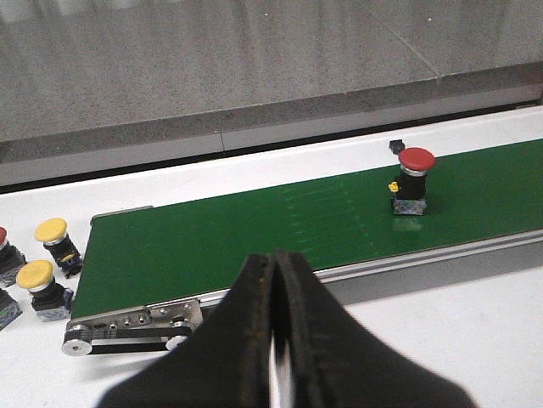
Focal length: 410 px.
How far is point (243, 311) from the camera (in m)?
0.08
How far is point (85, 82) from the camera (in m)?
0.78
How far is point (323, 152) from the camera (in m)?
0.71
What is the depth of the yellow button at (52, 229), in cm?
52.3
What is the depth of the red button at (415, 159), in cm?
43.3
